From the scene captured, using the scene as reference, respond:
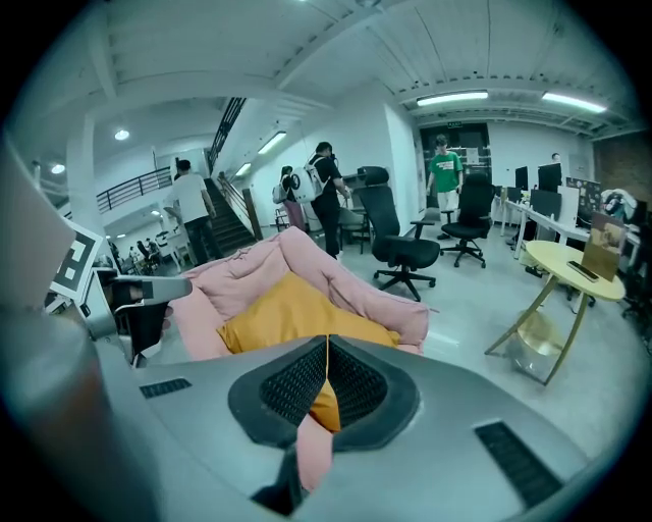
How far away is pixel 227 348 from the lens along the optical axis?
0.366m

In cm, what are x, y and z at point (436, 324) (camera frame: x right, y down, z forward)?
(82.6, 49.5, 98.8)

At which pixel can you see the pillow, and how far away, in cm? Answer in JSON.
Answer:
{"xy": [290, 311], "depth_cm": 46.3}

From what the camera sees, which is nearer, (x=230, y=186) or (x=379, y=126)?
(x=379, y=126)

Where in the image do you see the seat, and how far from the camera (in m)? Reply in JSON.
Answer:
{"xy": [357, 297], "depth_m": 0.574}

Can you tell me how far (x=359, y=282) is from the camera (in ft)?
2.025

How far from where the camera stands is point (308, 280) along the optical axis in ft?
2.159

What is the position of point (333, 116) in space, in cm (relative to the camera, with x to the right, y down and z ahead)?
(9.1, -265.4, 223.6)

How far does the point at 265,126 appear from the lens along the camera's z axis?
256.4cm

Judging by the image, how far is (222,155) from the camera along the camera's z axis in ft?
11.045

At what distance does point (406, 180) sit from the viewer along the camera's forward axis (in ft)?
8.166

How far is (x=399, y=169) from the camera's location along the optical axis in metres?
2.219

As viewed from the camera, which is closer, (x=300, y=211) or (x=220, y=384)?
(x=220, y=384)

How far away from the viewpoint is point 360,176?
2.396 m

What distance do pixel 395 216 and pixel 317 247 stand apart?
1083 millimetres

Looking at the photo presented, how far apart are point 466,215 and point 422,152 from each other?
2.980 m

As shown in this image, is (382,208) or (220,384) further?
(382,208)

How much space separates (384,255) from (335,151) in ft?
7.805

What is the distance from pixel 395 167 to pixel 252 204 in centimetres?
307.0
